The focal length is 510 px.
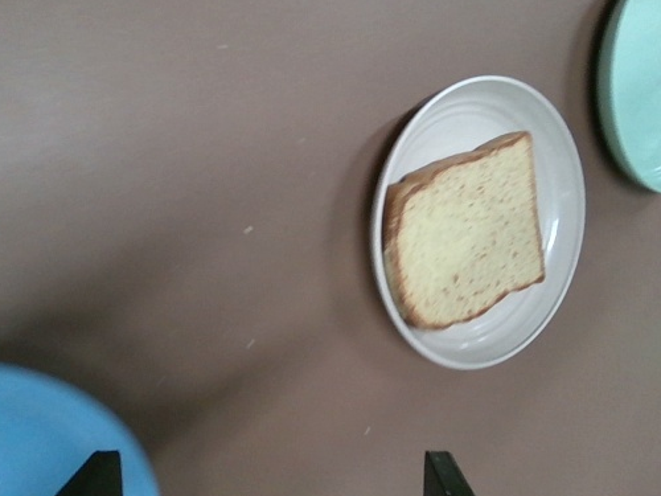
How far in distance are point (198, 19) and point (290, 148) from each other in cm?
8.3

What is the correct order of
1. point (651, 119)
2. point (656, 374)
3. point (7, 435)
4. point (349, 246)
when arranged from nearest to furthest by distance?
point (7, 435) < point (349, 246) < point (651, 119) < point (656, 374)

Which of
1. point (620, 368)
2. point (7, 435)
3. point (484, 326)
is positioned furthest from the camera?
point (620, 368)

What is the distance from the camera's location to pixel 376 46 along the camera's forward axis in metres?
0.325

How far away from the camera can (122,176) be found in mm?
255

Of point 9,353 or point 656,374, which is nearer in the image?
point 9,353

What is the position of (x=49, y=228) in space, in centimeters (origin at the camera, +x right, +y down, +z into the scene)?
(-13.5, -1.0, 24.0)

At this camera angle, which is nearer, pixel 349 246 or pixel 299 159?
pixel 299 159

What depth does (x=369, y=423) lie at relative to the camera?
13.91 inches

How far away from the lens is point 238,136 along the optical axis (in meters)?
0.285

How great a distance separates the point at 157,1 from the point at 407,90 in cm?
16.2

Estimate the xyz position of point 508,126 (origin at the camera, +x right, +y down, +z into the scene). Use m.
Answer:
(0.128, -0.088, 0.378)

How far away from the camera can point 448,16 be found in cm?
35.2

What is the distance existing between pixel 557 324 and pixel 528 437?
101 millimetres

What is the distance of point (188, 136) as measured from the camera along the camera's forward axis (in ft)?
0.888

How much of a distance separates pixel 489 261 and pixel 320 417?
0.161m

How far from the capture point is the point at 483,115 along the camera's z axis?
36.5cm

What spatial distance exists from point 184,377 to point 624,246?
0.416 metres

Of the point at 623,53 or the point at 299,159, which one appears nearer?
the point at 299,159

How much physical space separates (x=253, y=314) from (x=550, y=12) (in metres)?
0.321

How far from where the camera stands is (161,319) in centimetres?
27.2

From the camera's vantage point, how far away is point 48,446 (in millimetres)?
237

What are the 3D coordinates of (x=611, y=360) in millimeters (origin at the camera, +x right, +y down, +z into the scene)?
(268, 108, 496)
